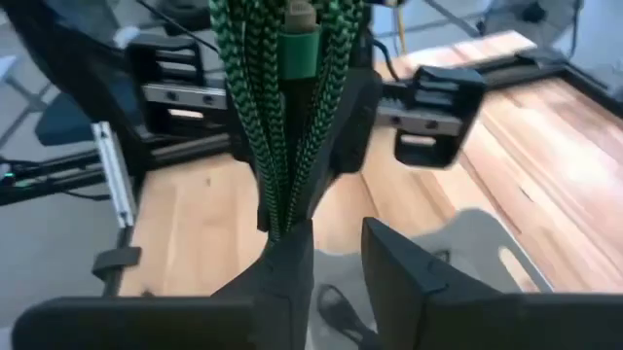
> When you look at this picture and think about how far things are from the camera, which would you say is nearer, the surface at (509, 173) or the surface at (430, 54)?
The surface at (509, 173)
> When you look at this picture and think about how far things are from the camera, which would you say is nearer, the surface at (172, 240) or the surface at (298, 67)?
The surface at (298, 67)
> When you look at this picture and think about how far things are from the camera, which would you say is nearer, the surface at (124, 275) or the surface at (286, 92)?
The surface at (286, 92)
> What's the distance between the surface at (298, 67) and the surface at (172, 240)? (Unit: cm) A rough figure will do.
~39cm
